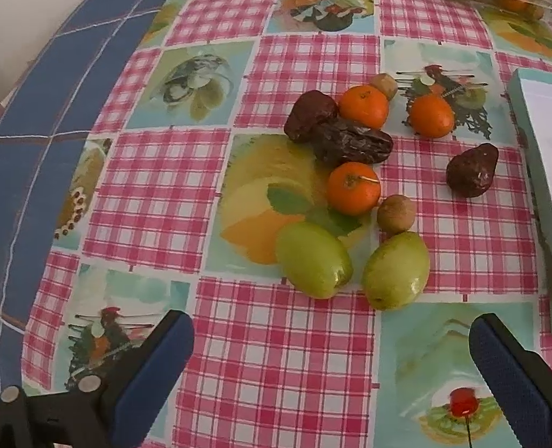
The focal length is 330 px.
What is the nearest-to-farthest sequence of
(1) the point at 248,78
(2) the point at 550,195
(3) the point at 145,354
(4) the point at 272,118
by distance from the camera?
(3) the point at 145,354 → (2) the point at 550,195 → (4) the point at 272,118 → (1) the point at 248,78

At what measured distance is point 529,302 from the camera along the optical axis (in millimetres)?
179

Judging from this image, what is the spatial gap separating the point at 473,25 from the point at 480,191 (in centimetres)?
23.1

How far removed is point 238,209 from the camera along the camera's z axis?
246 millimetres

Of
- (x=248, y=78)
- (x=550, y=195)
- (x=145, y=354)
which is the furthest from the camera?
(x=248, y=78)

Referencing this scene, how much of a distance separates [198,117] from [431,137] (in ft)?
0.663

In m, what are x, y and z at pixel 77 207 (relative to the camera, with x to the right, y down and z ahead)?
(-0.192, -0.014, 0.279)

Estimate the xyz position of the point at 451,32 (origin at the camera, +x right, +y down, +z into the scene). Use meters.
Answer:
(0.178, -0.205, 0.271)

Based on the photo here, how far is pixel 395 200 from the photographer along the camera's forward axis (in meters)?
0.204

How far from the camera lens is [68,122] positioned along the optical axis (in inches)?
13.03

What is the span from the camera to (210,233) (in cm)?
24.3

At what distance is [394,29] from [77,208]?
0.363 m

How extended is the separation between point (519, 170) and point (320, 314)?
197mm

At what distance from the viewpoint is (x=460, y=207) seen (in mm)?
215

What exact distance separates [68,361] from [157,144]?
203mm

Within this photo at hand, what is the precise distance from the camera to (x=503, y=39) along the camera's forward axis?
259mm

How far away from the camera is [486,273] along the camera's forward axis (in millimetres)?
194

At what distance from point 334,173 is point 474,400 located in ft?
0.585

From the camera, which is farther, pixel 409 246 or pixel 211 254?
pixel 211 254

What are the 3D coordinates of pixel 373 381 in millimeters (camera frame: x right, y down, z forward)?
(57, 98, 182)

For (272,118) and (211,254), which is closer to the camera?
(211,254)

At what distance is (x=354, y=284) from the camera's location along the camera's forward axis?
0.690 ft

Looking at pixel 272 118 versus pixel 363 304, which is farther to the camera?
pixel 272 118
